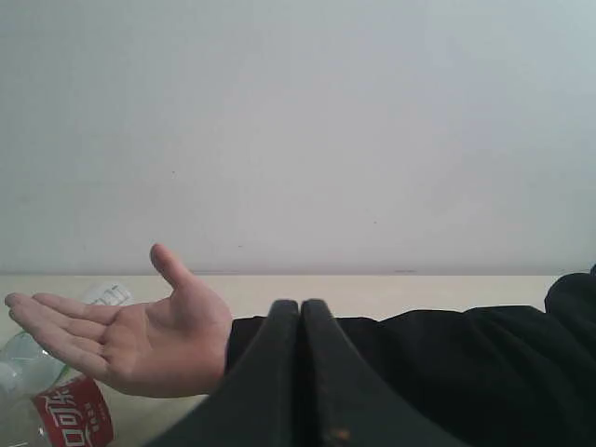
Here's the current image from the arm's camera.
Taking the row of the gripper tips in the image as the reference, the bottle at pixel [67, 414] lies below it.
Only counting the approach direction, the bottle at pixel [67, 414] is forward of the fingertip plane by 18.8 cm.
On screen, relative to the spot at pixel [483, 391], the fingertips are higher.
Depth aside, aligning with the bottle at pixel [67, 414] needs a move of 18.1 cm left and 21.0 cm down.
